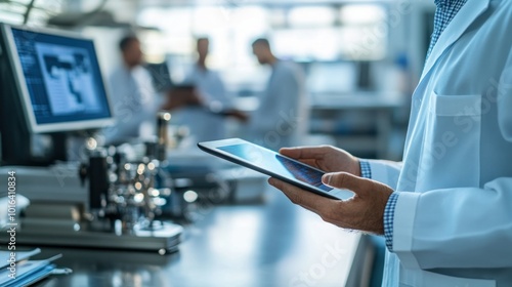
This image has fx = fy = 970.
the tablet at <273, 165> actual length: 0.2 m.
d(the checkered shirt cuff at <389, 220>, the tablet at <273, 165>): 0.2 m.
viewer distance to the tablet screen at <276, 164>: 1.4 m.
